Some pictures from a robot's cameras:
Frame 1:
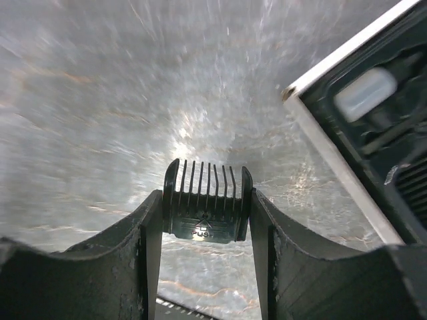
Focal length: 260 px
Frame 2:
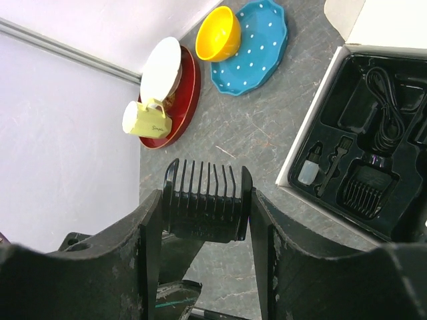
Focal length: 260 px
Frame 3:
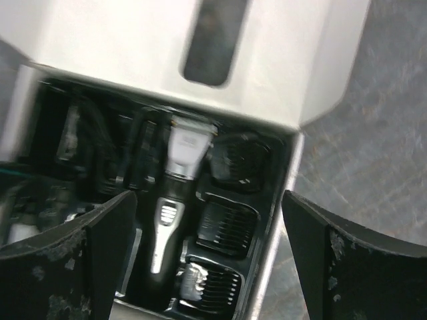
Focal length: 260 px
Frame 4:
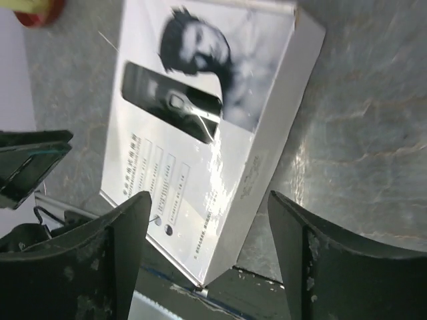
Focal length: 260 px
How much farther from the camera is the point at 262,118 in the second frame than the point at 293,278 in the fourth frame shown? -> 38.6 centimetres.
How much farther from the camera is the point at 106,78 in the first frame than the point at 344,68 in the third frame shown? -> 5.8 centimetres.
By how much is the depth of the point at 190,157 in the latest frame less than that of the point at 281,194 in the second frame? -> 17.9 centimetres.
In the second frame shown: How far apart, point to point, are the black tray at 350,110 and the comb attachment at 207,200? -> Approximately 30.1 centimetres.
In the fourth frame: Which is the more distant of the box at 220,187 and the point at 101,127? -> The point at 101,127.
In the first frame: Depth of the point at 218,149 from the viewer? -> Approximately 22.9 centimetres.
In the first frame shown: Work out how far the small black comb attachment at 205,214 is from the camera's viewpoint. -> Approximately 14.1 centimetres.
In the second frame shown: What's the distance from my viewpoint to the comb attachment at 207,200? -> Approximately 14.1 centimetres.
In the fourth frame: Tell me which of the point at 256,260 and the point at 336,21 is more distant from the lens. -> The point at 256,260.
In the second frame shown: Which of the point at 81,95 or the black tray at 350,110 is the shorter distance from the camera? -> The black tray at 350,110.
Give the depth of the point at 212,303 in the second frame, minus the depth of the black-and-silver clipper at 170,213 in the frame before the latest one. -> 26.4 centimetres.
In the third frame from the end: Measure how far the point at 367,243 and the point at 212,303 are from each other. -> Approximately 31.8 centimetres.
